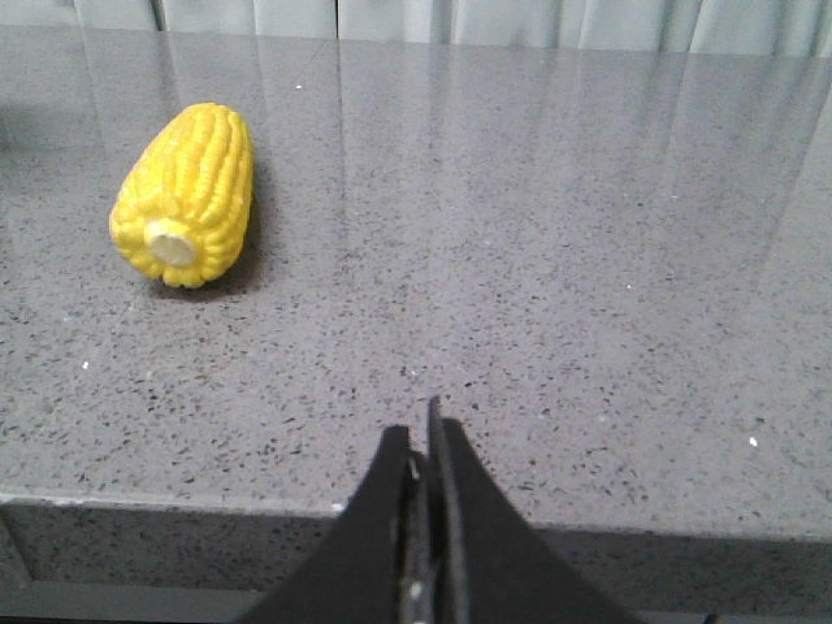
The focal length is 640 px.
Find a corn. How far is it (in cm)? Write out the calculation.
Location: (186, 194)
Opposite edges: (131, 170), (249, 217)
Size in the image = sqrt((249 - 131)^2 + (217 - 170)^2) = 127 px
Actual size ≈ 5.1 cm
Depth = focal length * actual size / size in the image = 640 * 5.1 / 127 = 25.7 cm
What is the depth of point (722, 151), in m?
0.448
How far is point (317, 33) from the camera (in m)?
0.717
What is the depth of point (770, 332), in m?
0.262
